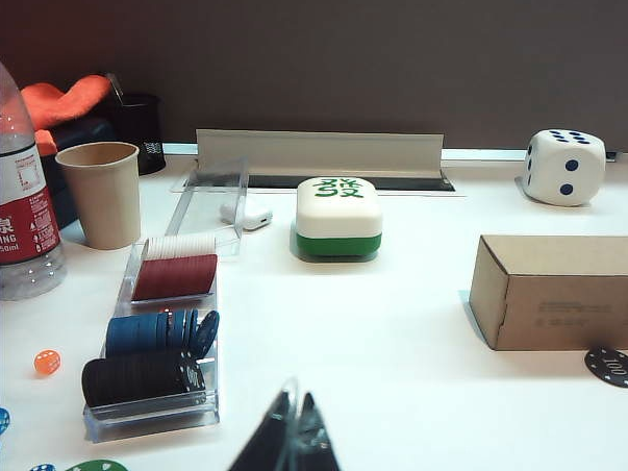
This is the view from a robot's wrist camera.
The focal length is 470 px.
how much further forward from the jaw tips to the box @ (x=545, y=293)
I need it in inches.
Roughly 8.2 in.

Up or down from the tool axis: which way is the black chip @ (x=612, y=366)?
It's down.

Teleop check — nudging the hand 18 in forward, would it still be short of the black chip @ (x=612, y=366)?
no

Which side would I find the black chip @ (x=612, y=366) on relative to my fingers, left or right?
Right!

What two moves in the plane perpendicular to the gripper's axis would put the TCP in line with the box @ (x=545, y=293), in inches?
Move 6.0 in to the right and 5.1 in down.

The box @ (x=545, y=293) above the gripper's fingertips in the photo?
Yes.

